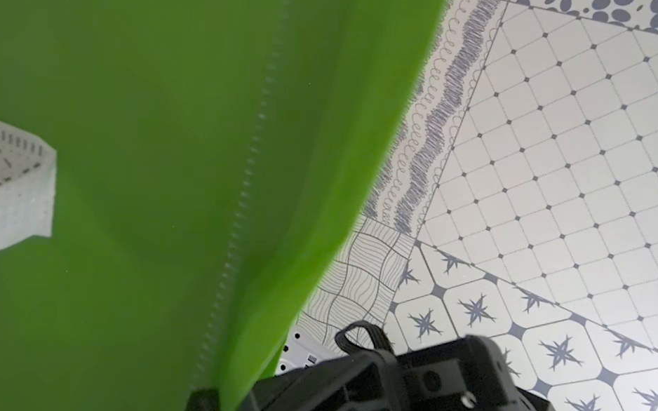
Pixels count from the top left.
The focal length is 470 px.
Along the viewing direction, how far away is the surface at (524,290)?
0.782 metres

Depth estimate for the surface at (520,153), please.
0.744 metres

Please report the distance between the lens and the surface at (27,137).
0.091 metres

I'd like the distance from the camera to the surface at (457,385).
0.167 metres

